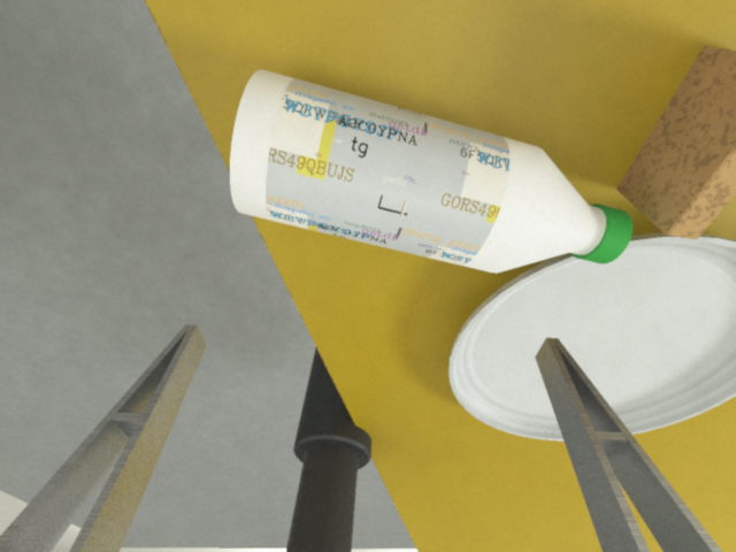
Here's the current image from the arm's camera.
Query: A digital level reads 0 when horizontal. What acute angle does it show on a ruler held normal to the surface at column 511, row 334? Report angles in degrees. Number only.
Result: 90
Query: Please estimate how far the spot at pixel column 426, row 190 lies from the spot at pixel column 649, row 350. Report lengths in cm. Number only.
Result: 26
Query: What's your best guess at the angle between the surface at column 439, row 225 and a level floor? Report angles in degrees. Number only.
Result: 1
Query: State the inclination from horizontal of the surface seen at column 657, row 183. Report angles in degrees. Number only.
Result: 90
